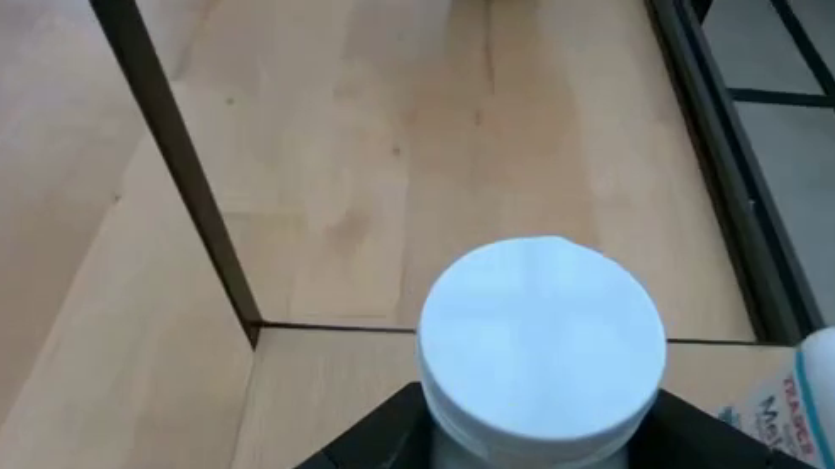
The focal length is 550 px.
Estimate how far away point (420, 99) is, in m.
0.320
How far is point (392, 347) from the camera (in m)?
0.177
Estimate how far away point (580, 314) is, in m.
0.085
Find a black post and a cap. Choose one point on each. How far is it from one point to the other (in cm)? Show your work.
Black post: pixel (153, 75), depth: about 10.2 cm
Cap: pixel (541, 327), depth: about 8.3 cm
Difference across the image: about 8.4 cm
Depth difference = 10.2 - 8.3 = 1.9 cm
Total distance = sqrt(difference across the image^2 + depth difference^2) = sqrt(8.4^2 + 1.9^2) = 8.6 cm
